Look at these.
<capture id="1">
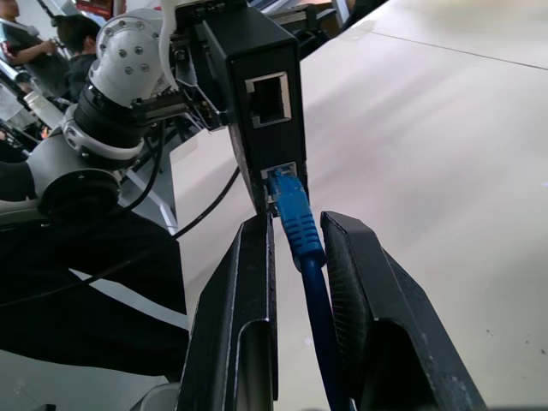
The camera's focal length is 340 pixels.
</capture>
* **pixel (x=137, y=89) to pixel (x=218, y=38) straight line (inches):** 5.5
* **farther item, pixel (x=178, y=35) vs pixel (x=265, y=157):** pixel (x=178, y=35)
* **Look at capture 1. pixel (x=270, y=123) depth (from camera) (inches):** 4.5
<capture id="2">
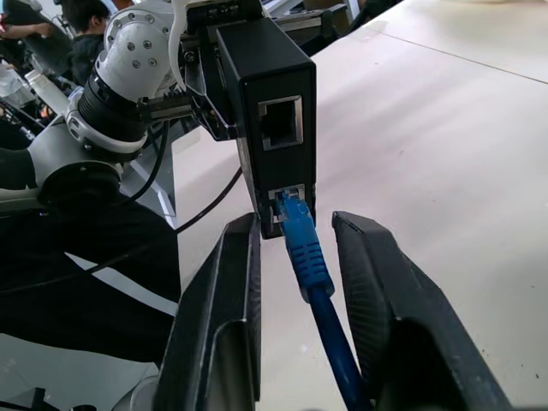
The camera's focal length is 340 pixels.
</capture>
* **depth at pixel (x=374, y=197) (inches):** 11.5
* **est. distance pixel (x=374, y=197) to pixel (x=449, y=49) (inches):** 9.3
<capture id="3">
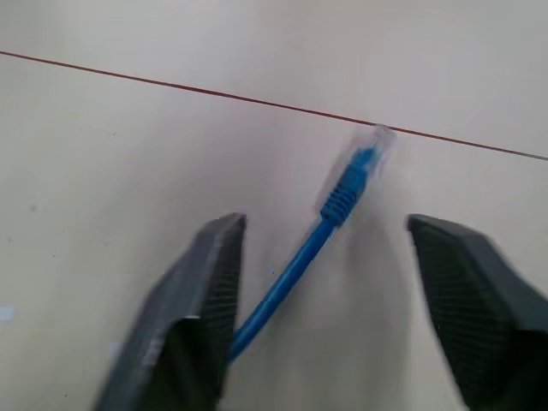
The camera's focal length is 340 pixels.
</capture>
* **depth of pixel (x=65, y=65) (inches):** 5.5
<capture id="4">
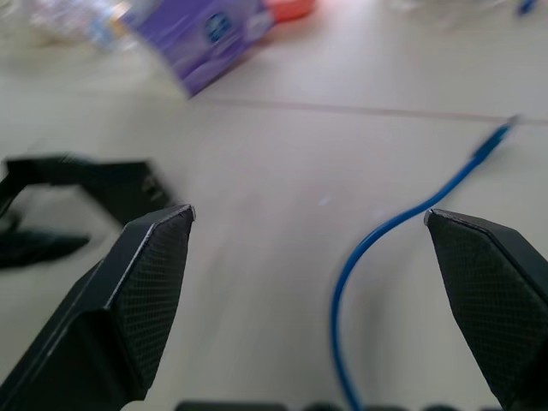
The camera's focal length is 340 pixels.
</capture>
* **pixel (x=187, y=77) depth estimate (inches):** 12.5
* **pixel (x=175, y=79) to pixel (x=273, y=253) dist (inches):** 8.6
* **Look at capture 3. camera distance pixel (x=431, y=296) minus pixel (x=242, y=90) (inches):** -2.1
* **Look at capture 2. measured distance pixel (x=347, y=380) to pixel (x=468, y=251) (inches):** 7.3
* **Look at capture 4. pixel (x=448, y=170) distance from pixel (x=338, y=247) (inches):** 3.1
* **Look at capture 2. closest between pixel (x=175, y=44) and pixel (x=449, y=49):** pixel (x=175, y=44)
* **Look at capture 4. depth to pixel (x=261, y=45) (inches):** 13.6
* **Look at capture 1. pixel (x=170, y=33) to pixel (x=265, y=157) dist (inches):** 3.3
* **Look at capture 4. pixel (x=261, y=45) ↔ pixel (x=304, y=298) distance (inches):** 10.9
